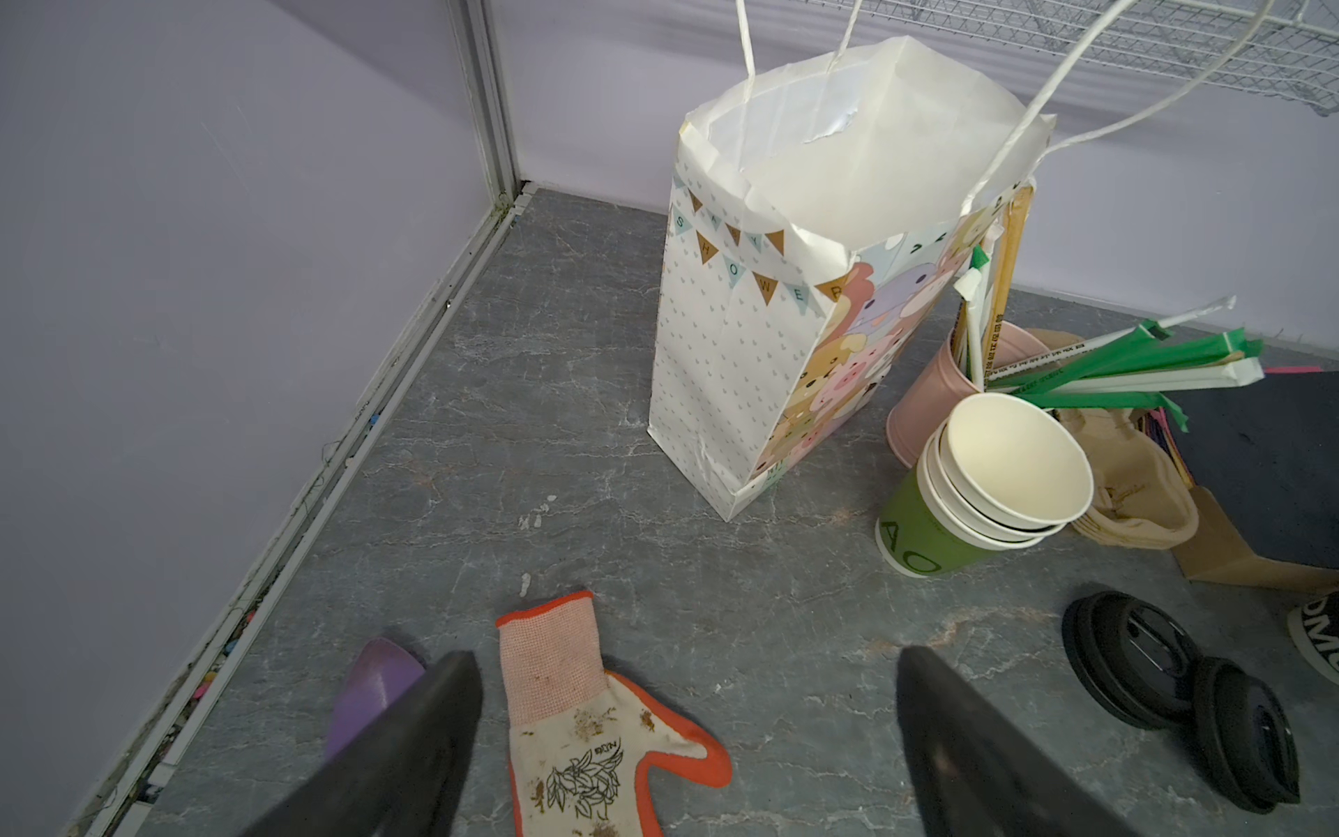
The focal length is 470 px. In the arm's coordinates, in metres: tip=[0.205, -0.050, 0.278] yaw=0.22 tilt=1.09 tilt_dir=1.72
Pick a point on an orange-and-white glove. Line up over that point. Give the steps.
Orange-and-white glove: at (593, 730)
Where the gripper would land: (628, 742)
Gap right in the image ≈ -0.022 m
Gap up in the image ≈ 0.006 m
Image right, in the arm's axes = (cos(yaw), sin(yaw)) = (cos(0.22), sin(0.22)) = (0.976, 0.218)
Image up, in the arm's axes = (-sin(yaw), cos(yaw)) = (-0.218, 0.976)
Move = gap right × image right + gap up × image up = -0.022 × (0.976, 0.218) + 0.006 × (-0.218, 0.976) = (-0.023, 0.001) m
Target = tip + move = (0.205, -0.050) + (-0.023, 0.001) = (0.182, -0.049) m
Distance to move = √((-0.023)² + 0.001²) = 0.023 m
Lined up before the move (within 0.02 m)? 0.023 ≥ 0.02, so no
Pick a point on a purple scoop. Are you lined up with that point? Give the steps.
Purple scoop: at (388, 669)
Where the gripper would land: (628, 742)
Gap right in the image ≈ -0.160 m
Gap up in the image ≈ 0.039 m
Image right, in the arm's axes = (cos(yaw), sin(yaw)) = (cos(0.22), sin(0.22)) = (0.976, 0.218)
Image up, in the arm's axes = (-sin(yaw), cos(yaw)) = (-0.218, 0.976)
Move = gap right × image right + gap up × image up = -0.160 × (0.976, 0.218) + 0.039 × (-0.218, 0.976) = (-0.165, 0.003) m
Target = tip + move = (0.205, -0.050) + (-0.165, 0.003) = (0.040, -0.047) m
Distance to move = √((-0.165)² + 0.003²) = 0.165 m
Lined up (within 0.02 m)? 0.165 ≥ 0.02, so no
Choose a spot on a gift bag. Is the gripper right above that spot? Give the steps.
Gift bag: at (853, 167)
Where the gripper would land: (628, 742)
Gap right in the image ≈ 0.157 m
Gap up in the image ≈ 0.358 m
Image right, in the arm's axes = (cos(yaw), sin(yaw)) = (cos(0.22), sin(0.22)) = (0.976, 0.218)
Image up, in the arm's axes = (-sin(yaw), cos(yaw)) = (-0.218, 0.976)
Move = gap right × image right + gap up × image up = 0.157 × (0.976, 0.218) + 0.358 × (-0.218, 0.976) = (0.075, 0.384) m
Target = tip + move = (0.205, -0.050) + (0.075, 0.384) = (0.280, 0.334) m
Distance to move = √(0.075² + 0.384²) = 0.391 m
Lined up (within 0.02 m)? 0.391 ≥ 0.02, so no
